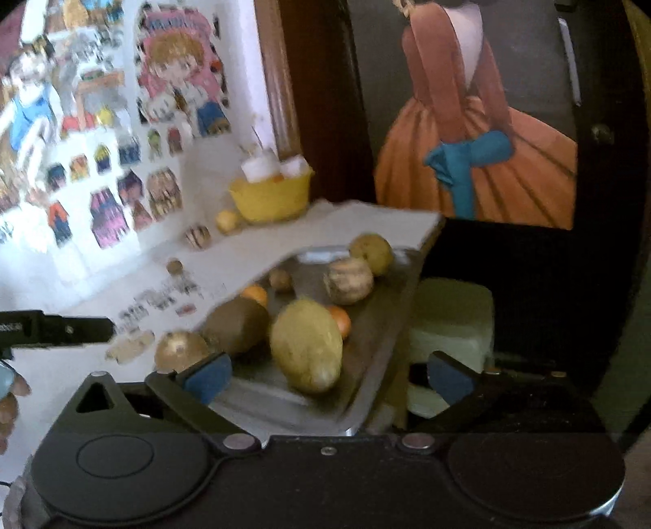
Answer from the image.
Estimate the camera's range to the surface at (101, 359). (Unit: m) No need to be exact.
0.28 m
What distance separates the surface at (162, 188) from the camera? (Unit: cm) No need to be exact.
55 cm
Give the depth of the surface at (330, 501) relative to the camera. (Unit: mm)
41 mm
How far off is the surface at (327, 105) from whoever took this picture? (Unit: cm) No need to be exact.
78 cm
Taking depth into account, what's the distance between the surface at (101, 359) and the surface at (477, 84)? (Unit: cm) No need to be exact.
94 cm
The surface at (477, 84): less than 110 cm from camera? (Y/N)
Y
